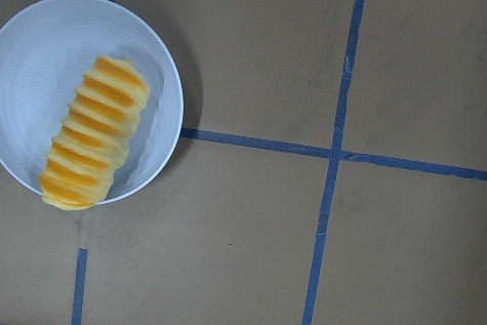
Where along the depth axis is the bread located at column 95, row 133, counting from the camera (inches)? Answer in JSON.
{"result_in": 17.2}
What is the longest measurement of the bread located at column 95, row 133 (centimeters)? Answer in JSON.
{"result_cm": 15.2}
